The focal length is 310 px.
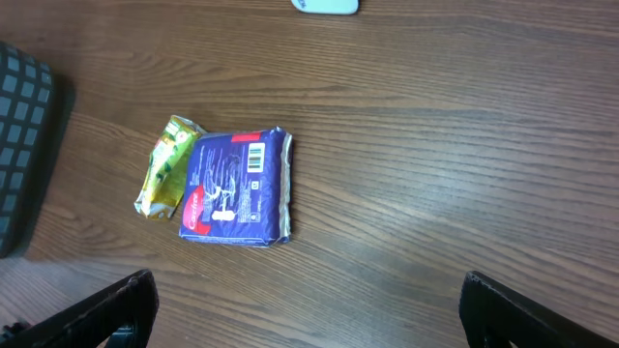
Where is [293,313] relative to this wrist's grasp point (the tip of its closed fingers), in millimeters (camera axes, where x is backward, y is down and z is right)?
(-268, 129, -15)

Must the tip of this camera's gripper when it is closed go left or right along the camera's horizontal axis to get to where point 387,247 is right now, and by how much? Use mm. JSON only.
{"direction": "right", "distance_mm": 87}

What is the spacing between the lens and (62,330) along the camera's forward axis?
2.39 inches

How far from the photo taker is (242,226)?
1.093 feet

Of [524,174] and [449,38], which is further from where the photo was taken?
[449,38]

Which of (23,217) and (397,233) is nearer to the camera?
(397,233)

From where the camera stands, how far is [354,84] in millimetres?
376

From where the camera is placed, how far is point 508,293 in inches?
3.00

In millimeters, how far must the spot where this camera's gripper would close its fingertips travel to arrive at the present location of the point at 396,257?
263

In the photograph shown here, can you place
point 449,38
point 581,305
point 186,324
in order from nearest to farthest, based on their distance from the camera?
point 581,305 < point 449,38 < point 186,324

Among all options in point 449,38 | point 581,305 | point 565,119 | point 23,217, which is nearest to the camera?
point 581,305

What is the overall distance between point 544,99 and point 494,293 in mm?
312

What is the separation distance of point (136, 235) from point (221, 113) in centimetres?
21.9

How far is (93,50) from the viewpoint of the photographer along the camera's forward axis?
21.72 inches

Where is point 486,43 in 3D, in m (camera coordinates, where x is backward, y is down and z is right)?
(-0.331, -0.138, 0.191)

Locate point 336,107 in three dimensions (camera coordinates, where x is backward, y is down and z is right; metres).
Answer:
(-0.379, -0.078, 0.035)

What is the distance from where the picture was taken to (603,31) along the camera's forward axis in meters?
0.297

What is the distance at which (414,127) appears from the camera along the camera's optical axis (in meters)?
0.345

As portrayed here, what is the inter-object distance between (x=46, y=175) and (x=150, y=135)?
0.231m

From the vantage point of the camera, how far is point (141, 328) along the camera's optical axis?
0.087m

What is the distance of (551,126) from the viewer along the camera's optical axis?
11.83 inches

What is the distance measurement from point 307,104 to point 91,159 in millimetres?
382

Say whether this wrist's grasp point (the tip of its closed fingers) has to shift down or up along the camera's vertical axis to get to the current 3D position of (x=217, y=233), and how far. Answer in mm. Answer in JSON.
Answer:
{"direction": "down", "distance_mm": 32}

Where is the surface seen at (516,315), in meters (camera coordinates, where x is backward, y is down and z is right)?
(-0.070, 0.032, 0.047)

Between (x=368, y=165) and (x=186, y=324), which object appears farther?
(x=186, y=324)

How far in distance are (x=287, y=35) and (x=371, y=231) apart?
0.276 metres

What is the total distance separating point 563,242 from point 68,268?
26.02 inches
